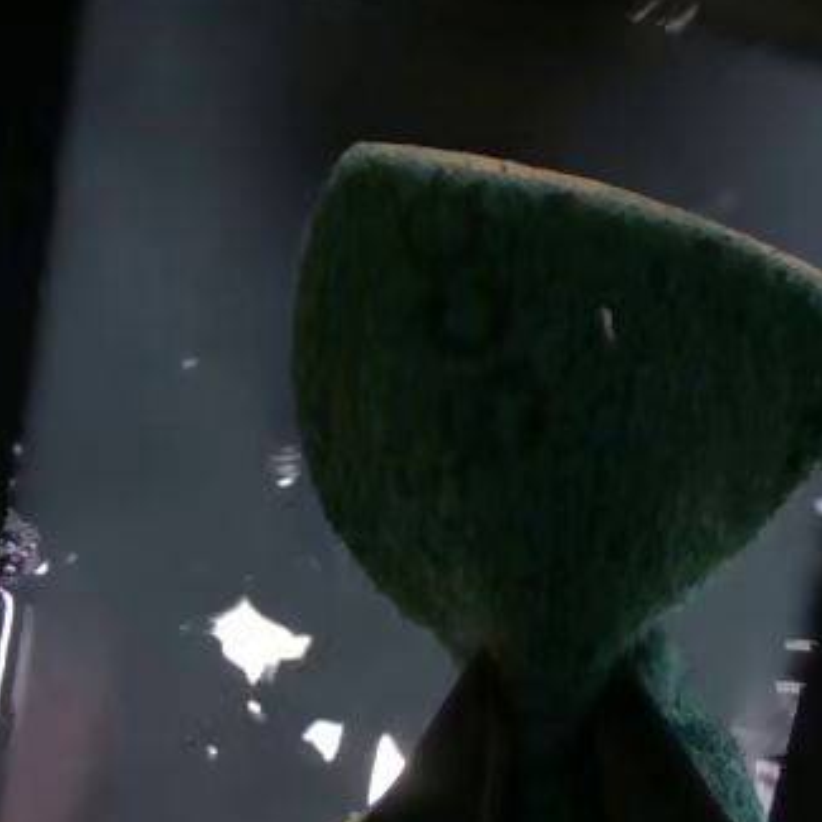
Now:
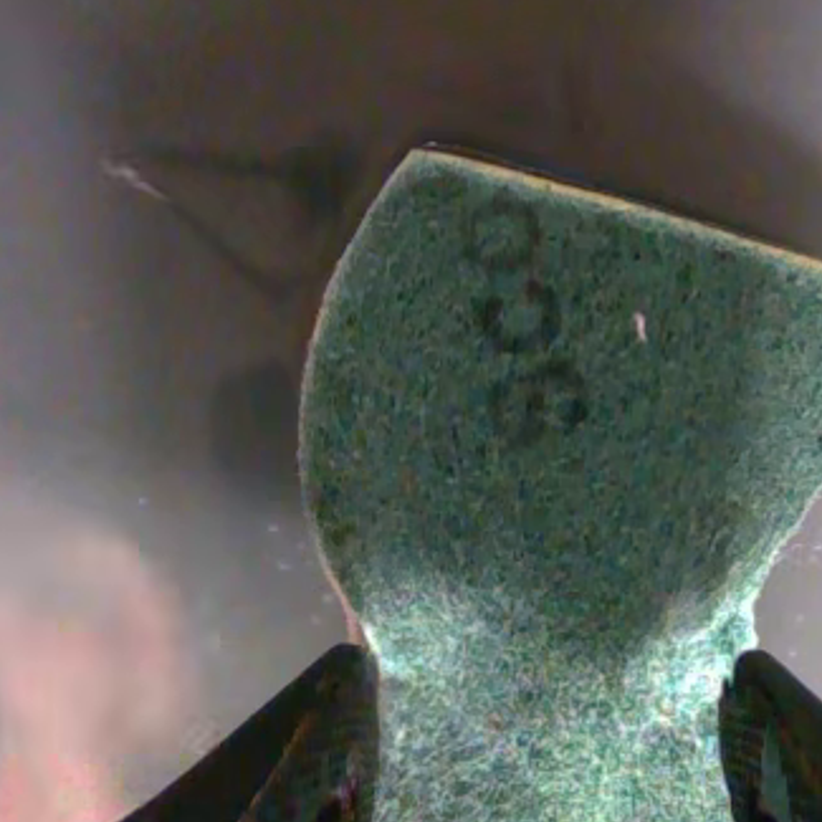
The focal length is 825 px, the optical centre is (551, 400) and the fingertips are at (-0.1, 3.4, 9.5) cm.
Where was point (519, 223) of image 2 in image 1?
[460, 217]
